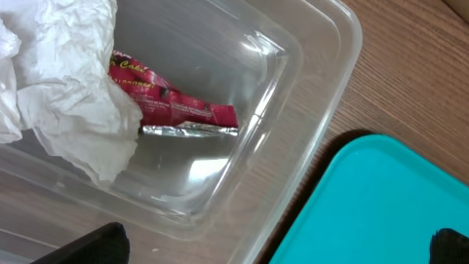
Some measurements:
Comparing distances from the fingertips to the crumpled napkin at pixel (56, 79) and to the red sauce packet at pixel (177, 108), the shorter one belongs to the red sauce packet.
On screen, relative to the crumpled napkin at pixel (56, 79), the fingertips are lower.
